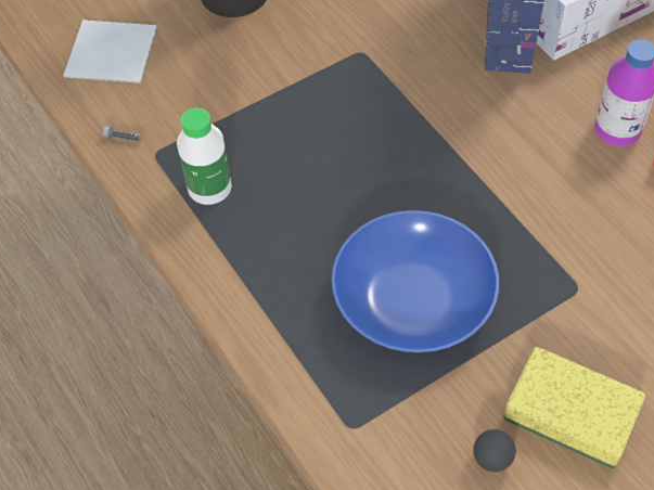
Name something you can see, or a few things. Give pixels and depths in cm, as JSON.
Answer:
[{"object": "bowl", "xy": [415, 281], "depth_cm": 109.6}, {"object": "bottle", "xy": [628, 95], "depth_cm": 112.8}, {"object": "ball", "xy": [495, 450], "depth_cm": 95.3}, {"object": "tile", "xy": [111, 51], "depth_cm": 129.7}]

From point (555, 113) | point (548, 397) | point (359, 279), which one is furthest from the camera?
point (555, 113)

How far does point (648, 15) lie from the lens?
1.309 m

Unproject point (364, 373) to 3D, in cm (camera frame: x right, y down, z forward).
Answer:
(3.8, 12.8, 104.3)

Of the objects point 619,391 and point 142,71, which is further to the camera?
point 142,71

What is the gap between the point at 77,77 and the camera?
1277mm

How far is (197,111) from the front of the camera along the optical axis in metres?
1.090

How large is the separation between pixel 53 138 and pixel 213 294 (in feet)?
3.723

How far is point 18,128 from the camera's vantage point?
2.135 m

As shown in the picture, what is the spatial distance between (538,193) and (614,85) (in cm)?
14.1

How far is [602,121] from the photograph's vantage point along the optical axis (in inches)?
46.60

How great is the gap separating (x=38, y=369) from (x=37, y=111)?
59.8cm

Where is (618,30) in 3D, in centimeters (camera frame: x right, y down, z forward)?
(36.0, -26.4, 129.6)

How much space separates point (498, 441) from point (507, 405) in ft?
0.147

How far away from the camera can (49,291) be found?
191.6cm

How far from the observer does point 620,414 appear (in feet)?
3.207

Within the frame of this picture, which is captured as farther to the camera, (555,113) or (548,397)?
(555,113)

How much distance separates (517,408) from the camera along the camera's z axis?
0.985 meters
